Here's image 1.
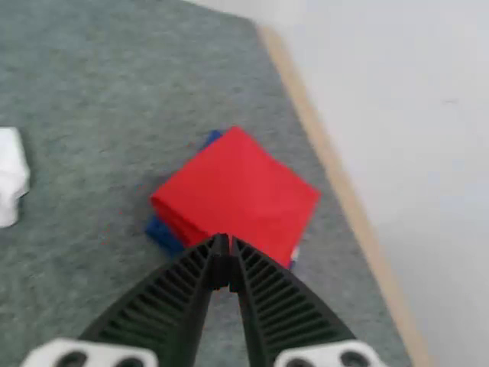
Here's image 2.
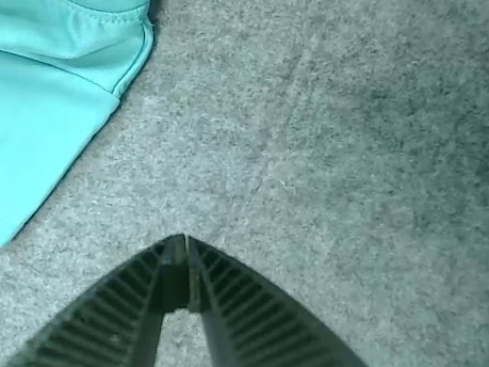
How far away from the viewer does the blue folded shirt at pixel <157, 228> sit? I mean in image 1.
From where the picture was taken, the blue folded shirt at pixel <157, 228> is about 32.6 cm away.
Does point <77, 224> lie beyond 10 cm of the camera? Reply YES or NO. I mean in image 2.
YES
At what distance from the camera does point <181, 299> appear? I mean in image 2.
In camera coordinates, point <181, 299> has a depth of 12.3 cm.
